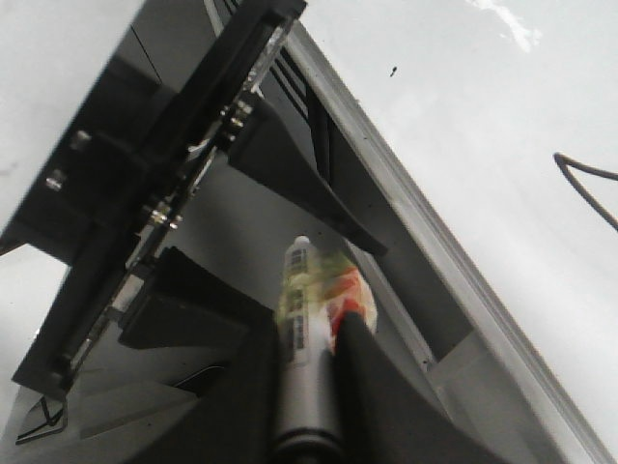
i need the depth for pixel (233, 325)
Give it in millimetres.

156 mm

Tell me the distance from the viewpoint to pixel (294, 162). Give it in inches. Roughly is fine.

6 in

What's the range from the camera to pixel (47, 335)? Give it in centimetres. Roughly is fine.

15 cm

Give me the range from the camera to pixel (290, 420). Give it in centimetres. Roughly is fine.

8 cm

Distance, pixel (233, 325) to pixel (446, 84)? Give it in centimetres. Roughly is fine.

17 cm

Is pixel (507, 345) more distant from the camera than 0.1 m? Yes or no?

Yes

